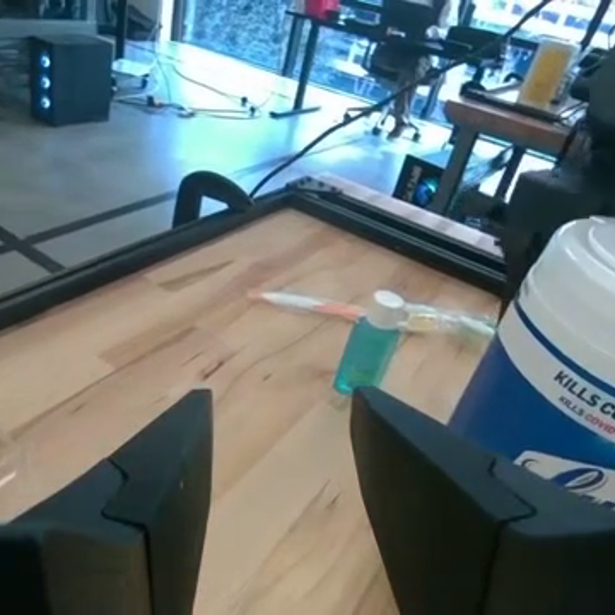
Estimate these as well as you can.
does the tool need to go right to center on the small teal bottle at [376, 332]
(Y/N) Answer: Y.
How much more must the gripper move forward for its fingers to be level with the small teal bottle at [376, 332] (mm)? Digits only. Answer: 279
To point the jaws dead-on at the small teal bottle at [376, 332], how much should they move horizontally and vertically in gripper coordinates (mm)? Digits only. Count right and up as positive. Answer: (91, -96)
